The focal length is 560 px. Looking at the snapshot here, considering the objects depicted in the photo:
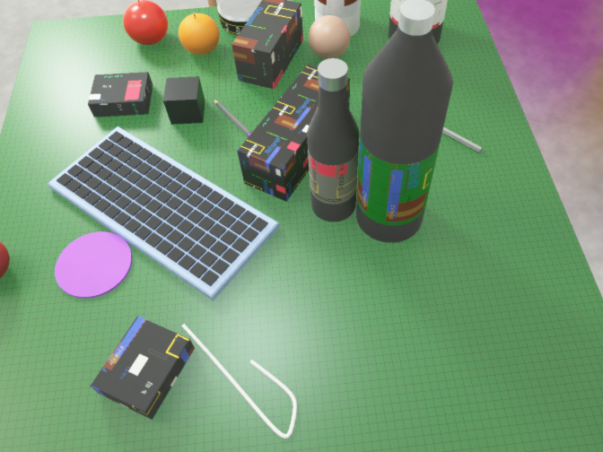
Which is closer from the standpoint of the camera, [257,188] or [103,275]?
[103,275]

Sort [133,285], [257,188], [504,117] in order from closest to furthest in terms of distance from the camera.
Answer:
[133,285] < [257,188] < [504,117]

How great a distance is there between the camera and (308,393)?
2.026 feet

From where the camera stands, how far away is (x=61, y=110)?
882 millimetres

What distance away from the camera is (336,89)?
570 millimetres

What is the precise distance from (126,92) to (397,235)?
0.464 metres

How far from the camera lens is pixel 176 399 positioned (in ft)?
2.041

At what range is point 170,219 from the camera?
2.416ft

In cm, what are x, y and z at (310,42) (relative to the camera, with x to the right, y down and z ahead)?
(1.5, -28.9, 88.9)

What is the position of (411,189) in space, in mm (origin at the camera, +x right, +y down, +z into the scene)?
(123, -41, 629)

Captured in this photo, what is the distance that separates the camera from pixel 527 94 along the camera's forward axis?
1.983 meters

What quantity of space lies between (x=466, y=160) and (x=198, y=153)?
1.252ft

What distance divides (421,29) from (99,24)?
70.9 cm

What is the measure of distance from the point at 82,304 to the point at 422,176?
432mm

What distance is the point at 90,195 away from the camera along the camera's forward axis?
0.765 meters

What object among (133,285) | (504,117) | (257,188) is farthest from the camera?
(504,117)

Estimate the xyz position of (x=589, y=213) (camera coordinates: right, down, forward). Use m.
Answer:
(0.877, -0.037, 1.689)

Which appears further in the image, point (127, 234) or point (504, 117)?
point (504, 117)

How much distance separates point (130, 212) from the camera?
745mm

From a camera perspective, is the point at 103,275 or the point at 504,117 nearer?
the point at 103,275

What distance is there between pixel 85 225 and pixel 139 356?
0.741ft

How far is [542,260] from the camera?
2.275ft

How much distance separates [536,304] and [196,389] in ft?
1.331
